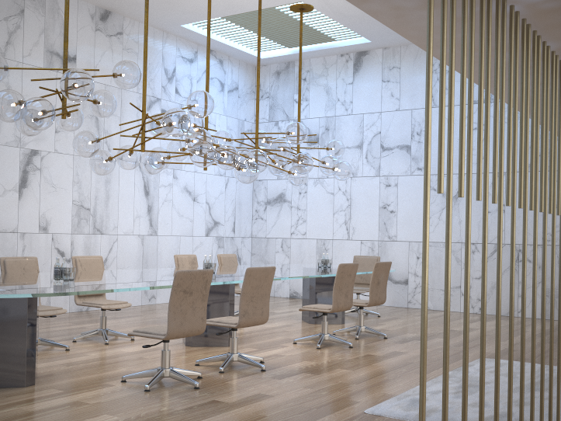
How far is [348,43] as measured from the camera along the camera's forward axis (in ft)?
43.9

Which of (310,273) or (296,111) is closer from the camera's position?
(310,273)

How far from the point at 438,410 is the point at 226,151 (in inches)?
141

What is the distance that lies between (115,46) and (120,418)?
827 cm

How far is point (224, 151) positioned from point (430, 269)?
21.6ft

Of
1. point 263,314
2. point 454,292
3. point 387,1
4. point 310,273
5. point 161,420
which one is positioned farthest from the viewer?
point 454,292

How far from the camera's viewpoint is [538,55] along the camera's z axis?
3921 mm

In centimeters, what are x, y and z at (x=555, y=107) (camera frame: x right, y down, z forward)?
(170, -63, 432)

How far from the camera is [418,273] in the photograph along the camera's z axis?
1294 cm

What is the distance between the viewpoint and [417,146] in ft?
42.9

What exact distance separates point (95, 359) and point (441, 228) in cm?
768

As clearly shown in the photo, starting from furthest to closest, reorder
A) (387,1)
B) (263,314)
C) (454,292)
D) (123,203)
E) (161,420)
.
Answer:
(454,292), (123,203), (263,314), (161,420), (387,1)

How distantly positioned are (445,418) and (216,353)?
5.02 meters

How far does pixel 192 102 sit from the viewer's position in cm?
699

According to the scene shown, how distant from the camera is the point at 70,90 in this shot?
5675 millimetres

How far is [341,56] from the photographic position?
46.0ft

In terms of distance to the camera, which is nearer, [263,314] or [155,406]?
[155,406]

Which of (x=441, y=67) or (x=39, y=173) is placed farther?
(x=39, y=173)

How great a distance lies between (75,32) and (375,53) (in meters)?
5.80

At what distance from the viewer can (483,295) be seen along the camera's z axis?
10.1 feet

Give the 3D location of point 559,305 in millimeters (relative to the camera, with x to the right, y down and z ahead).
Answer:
(1794, 612, 4474)

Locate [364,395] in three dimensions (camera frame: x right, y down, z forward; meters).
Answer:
(0.69, 1.52, 5.65)

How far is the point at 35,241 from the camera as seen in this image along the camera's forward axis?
33.6ft
